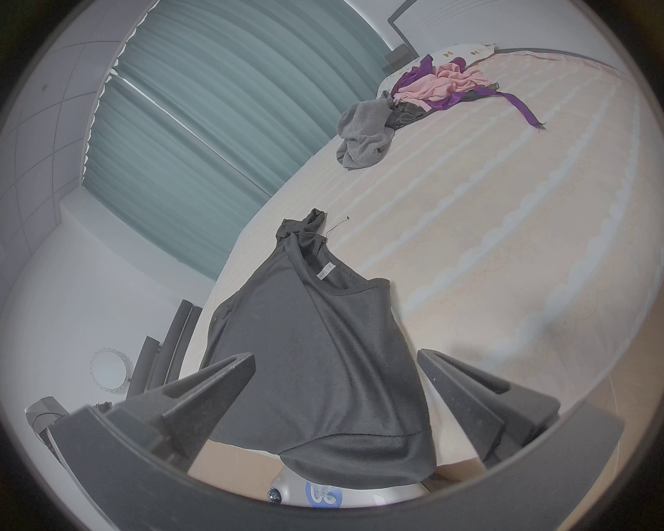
Is pixel (336, 347) more distant from the camera than 36 centimetres? Reply YES or NO. -> NO
What distance separates pixel (245, 178) from the camera in cm? Number only. -> 149.5
Depth reading at pixel (436, 374) in cm? Number only. -> 7.0
what is distance of pixel (187, 325) to the camera
Report lengths in cm. Number only. -> 183.0
